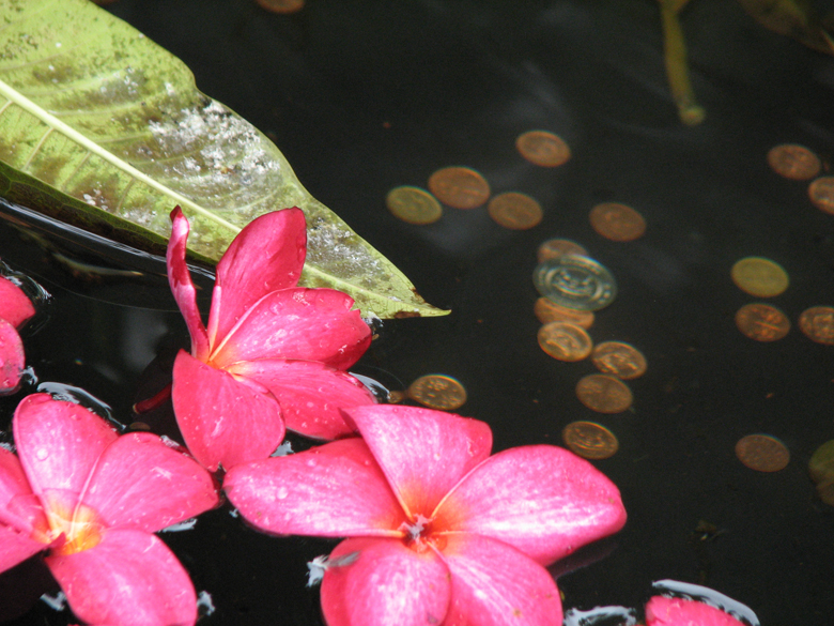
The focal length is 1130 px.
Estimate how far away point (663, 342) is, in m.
0.345
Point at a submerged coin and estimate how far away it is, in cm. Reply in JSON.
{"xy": [575, 283], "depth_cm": 35.7}
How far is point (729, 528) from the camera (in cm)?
30.4
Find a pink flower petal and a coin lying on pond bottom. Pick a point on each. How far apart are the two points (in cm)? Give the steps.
Pink flower petal: pixel (535, 503), depth ≈ 26.6 cm
Coin lying on pond bottom: pixel (437, 392), depth ≈ 31.9 cm
Gap across the image ≈ 3.1 cm
Depth gap = 31.9 − 26.6 = 5.3 cm
Total distance = √(gap across the image² + depth gap²) = √(3.1² + 5.3²) = 6.1 cm
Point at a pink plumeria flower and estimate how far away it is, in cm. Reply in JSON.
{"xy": [432, 518], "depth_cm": 26.4}
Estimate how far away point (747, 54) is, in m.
0.447
